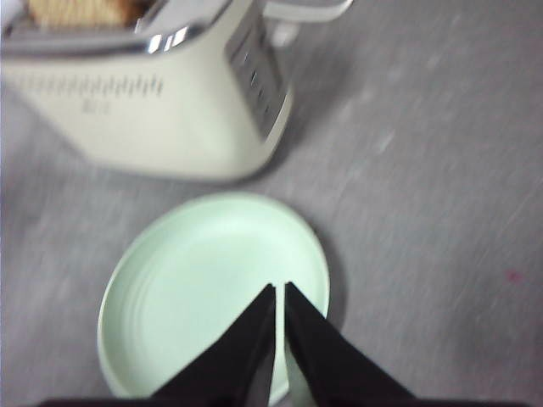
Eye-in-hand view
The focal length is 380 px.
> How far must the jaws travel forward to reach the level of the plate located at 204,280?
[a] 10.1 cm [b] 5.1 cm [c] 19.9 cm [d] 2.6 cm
c
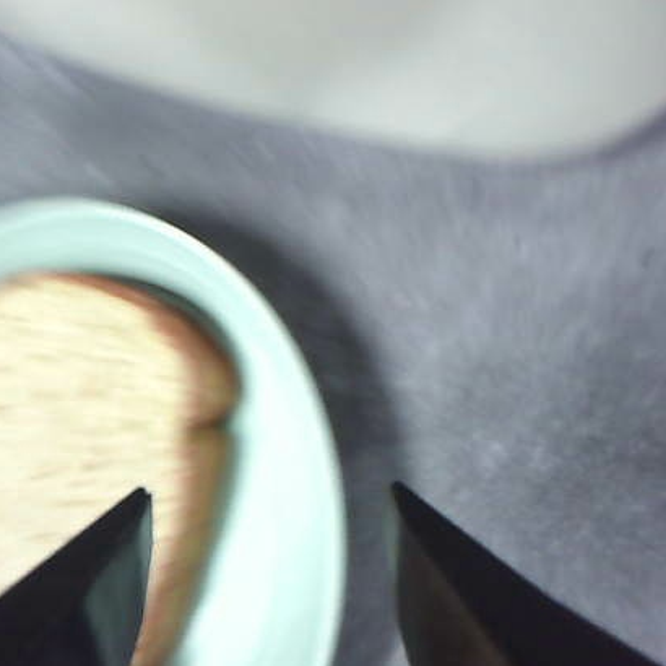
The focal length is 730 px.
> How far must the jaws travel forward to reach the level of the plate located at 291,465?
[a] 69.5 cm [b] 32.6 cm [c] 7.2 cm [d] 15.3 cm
c
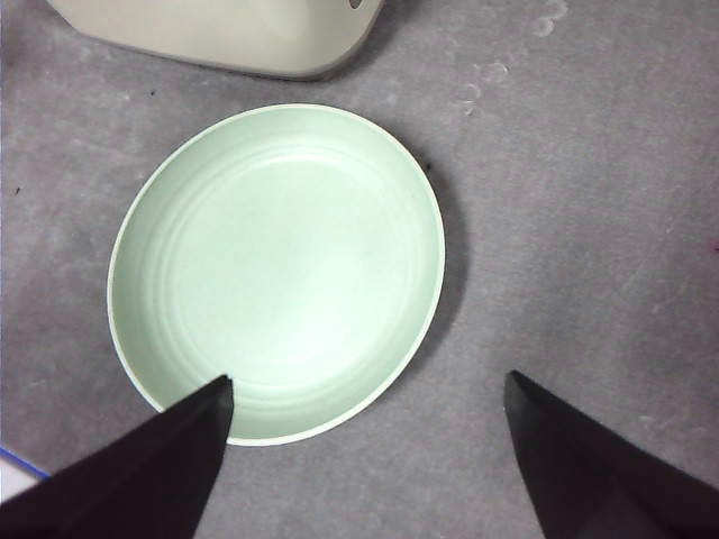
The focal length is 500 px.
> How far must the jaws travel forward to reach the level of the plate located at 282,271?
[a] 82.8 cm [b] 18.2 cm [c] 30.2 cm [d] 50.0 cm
b
